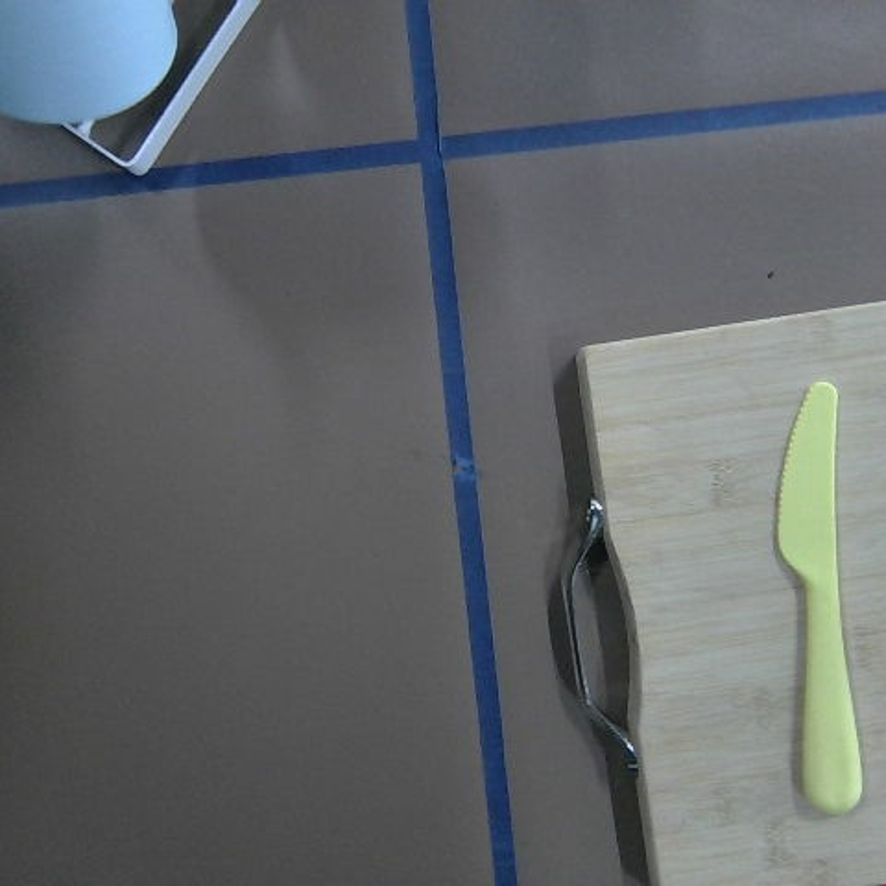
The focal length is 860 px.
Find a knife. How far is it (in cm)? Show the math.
Pixel: (807, 536)
Opposite edges: (803, 398), (829, 813)
Span in the image = √((829 − 803)² + (813 − 398)²) = 416 px
Real span ≈ 17.2 cm
Depth = focal length × real span / span in the image = 860 × 17.2 / 416 = 35.6 cm
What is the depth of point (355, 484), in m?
0.37
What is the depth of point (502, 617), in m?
0.37
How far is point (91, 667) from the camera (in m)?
0.37
